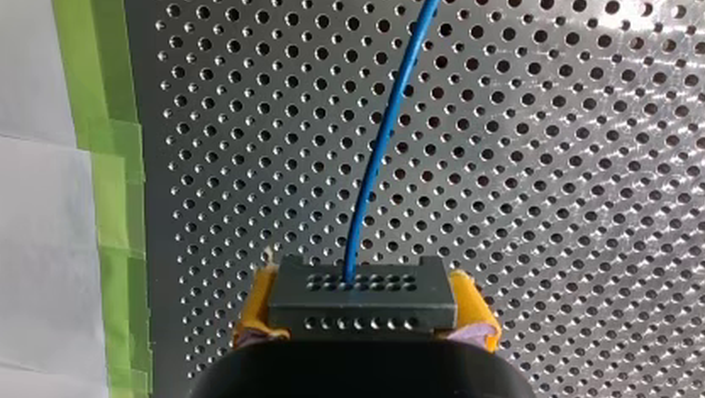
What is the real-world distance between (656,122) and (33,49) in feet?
1.42

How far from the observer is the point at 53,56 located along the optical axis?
0.36 meters

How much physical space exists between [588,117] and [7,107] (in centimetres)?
41.8

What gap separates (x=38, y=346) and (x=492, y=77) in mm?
466

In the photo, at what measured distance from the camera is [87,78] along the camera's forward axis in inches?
14.50

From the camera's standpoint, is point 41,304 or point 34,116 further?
point 41,304

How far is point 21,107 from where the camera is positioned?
1.253ft

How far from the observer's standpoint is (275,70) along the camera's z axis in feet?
1.16

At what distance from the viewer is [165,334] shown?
0.45 metres

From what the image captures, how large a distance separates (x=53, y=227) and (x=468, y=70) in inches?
13.79

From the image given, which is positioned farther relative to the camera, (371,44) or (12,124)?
(12,124)

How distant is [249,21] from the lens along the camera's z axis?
34.3 centimetres

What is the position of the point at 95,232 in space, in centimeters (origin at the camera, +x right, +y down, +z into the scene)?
(-20.9, 2.8, 41.7)

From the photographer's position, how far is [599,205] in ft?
1.21

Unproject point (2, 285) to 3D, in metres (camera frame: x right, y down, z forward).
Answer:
(-0.313, 0.077, 0.456)

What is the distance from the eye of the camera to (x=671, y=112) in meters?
0.34

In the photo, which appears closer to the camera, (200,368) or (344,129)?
(344,129)

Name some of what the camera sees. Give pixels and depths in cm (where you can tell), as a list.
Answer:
- perforated table [587, 165]: 35.8 cm
- connector [363, 293]
- blue cable [378, 154]
